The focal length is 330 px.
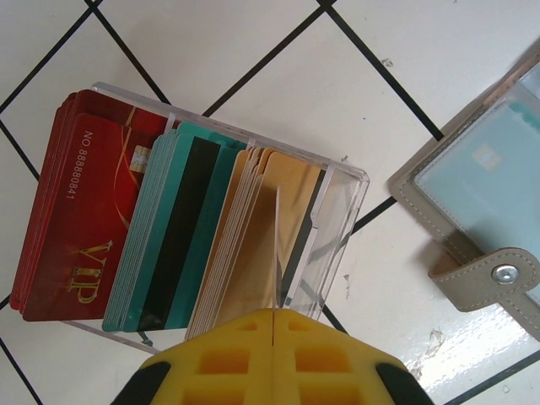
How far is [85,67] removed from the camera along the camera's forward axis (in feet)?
0.67

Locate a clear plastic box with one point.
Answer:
(346, 173)

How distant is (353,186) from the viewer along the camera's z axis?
17.1 centimetres

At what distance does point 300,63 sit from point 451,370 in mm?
175

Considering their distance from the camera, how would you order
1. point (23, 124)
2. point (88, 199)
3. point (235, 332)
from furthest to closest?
point (23, 124), point (88, 199), point (235, 332)

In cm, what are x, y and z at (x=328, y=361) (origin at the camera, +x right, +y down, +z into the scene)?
(1.3, 3.4, 7.1)

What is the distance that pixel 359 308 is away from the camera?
0.574ft

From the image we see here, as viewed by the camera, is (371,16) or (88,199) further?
(371,16)

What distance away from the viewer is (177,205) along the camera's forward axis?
0.13m

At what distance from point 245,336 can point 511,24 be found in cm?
18.1

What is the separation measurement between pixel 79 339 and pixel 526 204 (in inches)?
10.36

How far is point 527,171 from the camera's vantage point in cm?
14.9

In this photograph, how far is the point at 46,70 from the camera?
21.0 cm

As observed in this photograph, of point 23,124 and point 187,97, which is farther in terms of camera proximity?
point 23,124

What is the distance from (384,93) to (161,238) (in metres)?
0.13

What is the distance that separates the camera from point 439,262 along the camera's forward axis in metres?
0.17

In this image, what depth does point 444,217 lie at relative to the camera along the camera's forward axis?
6.26 inches

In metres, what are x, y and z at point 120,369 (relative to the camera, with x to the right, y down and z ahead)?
(-0.094, 0.104, 0.209)
